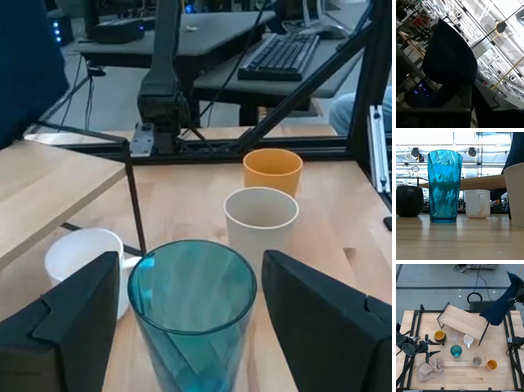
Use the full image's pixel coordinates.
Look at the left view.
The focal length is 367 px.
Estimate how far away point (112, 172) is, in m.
0.427
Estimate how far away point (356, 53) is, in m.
0.614
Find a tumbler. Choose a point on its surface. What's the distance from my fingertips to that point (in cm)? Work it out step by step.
Where the fingertips would meet: pixel (192, 271), depth: about 11.0 cm
Tumbler: pixel (193, 304), depth: about 30.5 cm
Ahead = object depth - fingertip depth = 30.5 - 11.0 = 19.5 cm
Right of the fingertips: about 1.9 cm
Down from the fingertips: about 6.2 cm
Total distance = sqrt(ahead^2 + right^2 + down^2) = sqrt(19.5^2 + 1.9^2 + 6.2^2) = 20.5 cm
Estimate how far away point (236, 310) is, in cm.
27.5
